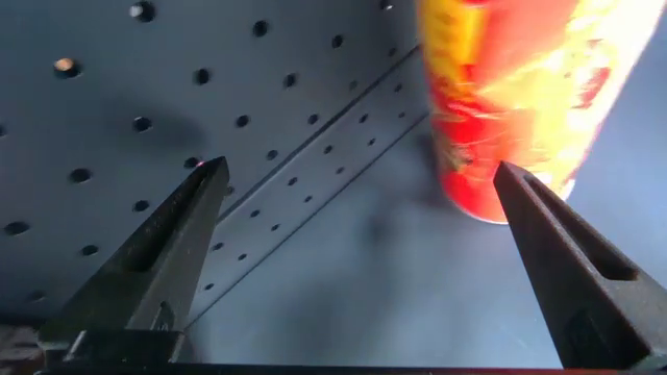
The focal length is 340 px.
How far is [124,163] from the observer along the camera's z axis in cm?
11.8

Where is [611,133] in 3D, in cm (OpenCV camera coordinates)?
(15.8, -3.4, 19.3)

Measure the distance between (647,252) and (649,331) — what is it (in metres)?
0.131

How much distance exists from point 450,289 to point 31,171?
174 millimetres

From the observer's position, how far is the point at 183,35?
0.104 metres

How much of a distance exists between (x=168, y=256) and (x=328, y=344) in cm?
11.9

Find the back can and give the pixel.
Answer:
[521,94]

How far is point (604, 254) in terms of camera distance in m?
0.083

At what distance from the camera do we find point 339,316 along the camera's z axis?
0.181m

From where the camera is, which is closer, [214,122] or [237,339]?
[214,122]

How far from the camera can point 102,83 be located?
98 millimetres

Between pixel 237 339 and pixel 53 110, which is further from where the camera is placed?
pixel 237 339

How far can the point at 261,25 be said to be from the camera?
11.7 cm

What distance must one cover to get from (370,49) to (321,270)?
118 millimetres

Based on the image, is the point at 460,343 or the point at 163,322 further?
the point at 460,343

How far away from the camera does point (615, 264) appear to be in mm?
81

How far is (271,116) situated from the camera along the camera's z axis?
0.145 m

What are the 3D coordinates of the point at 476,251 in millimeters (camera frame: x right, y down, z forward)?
(74, 30, 177)
